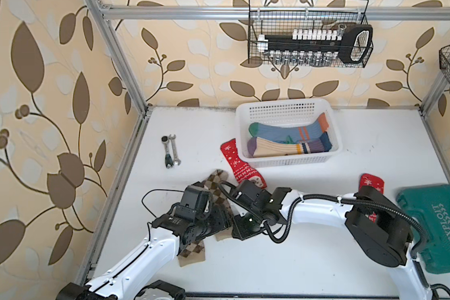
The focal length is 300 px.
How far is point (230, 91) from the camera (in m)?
1.202
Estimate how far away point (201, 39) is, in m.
1.021
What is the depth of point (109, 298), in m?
0.432
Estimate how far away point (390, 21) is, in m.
0.979
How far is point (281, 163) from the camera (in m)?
1.012
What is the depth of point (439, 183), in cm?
100.9
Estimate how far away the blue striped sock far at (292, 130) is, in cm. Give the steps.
Real span ≈ 28.2 cm
Opposite edges: (254, 135), (329, 124)
Span in pixels = √((329 − 254)² + (135 − 124)²) = 76 px
Distance from the camera = focal length × real span / span in pixels = 300 × 28.2 / 76 = 111.3 cm
